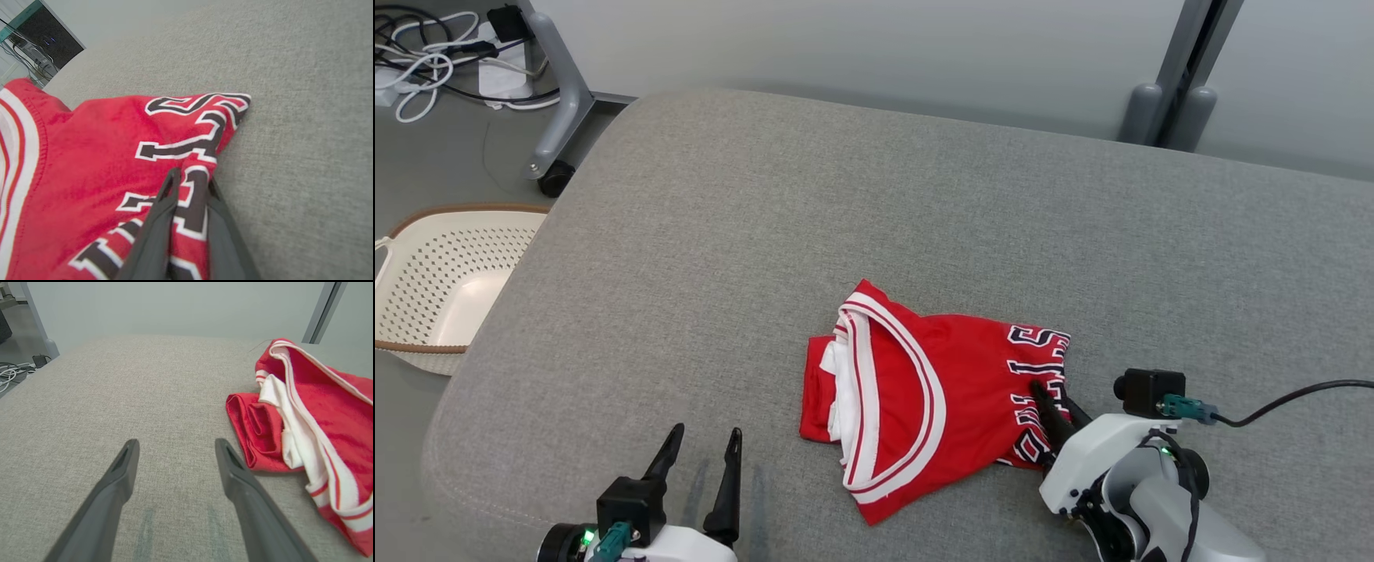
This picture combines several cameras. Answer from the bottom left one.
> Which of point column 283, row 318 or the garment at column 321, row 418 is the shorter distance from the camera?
garment at column 321, row 418
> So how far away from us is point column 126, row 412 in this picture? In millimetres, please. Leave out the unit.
213
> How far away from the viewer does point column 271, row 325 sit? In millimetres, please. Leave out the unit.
651
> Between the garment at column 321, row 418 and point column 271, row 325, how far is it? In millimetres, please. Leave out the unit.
612
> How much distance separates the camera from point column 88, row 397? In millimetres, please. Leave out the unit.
237
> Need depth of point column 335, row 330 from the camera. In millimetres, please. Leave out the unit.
644
